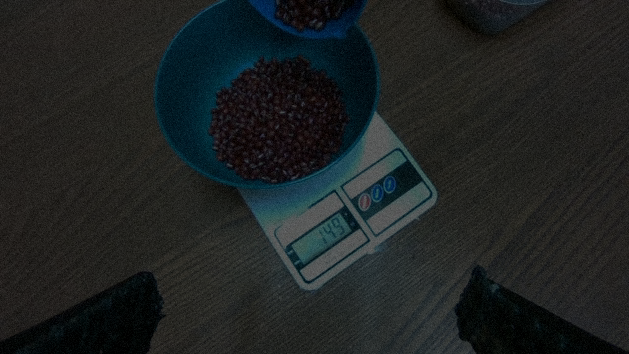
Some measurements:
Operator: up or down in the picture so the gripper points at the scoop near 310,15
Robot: up
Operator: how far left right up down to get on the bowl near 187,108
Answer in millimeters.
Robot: left by 110 mm and up by 6 mm
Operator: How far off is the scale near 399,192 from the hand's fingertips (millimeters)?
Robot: about 216 mm
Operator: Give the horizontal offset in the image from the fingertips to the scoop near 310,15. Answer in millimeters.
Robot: left by 5 mm
